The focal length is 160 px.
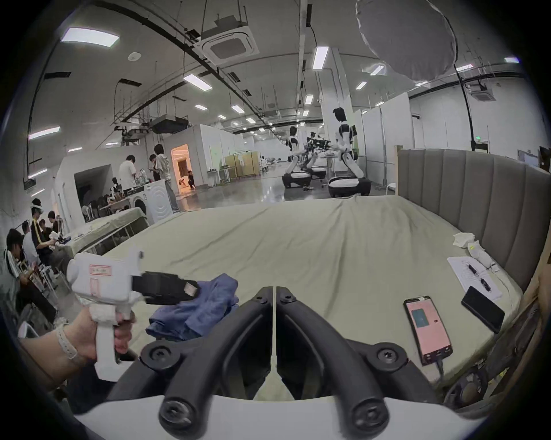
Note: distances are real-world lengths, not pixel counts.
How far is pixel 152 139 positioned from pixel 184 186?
3.067 metres

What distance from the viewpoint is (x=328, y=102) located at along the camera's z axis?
4.722m

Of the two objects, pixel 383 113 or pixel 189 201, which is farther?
pixel 189 201

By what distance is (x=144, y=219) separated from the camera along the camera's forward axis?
71.69 inches

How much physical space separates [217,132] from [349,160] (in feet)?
24.249

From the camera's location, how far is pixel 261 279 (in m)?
0.435

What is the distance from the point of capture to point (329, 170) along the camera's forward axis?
14.334ft

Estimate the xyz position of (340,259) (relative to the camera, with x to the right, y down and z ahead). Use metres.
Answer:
(0.200, 0.121, 0.465)

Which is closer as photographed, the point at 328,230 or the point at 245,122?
the point at 328,230

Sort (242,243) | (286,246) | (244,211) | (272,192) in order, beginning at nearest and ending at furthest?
(286,246), (242,243), (244,211), (272,192)

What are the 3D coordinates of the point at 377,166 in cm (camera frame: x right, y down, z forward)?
(230.9, -121.4, 310.3)

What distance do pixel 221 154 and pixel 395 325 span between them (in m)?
8.884

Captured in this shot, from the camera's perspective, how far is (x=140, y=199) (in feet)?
7.354

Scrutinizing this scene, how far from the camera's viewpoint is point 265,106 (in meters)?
7.439

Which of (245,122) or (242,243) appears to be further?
(245,122)

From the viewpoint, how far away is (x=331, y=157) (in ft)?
12.209

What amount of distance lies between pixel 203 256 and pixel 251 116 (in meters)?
8.727

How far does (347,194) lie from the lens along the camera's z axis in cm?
240.8

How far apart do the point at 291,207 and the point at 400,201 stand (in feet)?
2.426

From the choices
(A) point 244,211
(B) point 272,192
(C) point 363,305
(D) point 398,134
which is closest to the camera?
(C) point 363,305

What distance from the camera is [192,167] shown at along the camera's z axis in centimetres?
685.3

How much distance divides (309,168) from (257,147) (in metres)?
3.979

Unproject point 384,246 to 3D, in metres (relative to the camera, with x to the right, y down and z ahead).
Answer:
(0.374, 0.090, 0.476)
